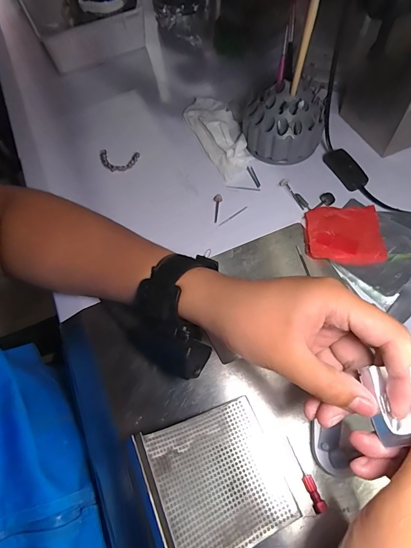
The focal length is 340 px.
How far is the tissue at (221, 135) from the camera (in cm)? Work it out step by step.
Edges: (195, 98), (243, 172)
Real size across the view ≈ 12.3 cm
Apparent size = √((243 - 195)² + (172 - 98)²) = 88 px
Distance = focal length · real size / apparent size = 340 · 12.3 / 88 = 47.5 cm
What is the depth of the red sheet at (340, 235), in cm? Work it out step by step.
Edges: (306, 236), (382, 236)
Real size across the view ≈ 8.7 cm
Apparent size = 382 - 306 = 76 px
Distance = focal length · real size / apparent size = 340 · 8.7 / 76 = 38.9 cm
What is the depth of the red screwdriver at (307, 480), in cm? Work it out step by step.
Edges: (287, 437), (320, 514)
Real size across the view ≈ 6.9 cm
Apparent size = √((320 - 287)² + (514 - 437)²) = 84 px
Distance = focal length · real size / apparent size = 340 · 6.9 / 84 = 27.9 cm
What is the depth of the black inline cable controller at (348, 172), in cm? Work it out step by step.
Edges: (330, 150), (362, 187)
Real size across the view ≈ 6.3 cm
Apparent size = √((362 - 330)² + (187 - 150)²) = 49 px
Distance = focal length · real size / apparent size = 340 · 6.3 / 49 = 43.7 cm
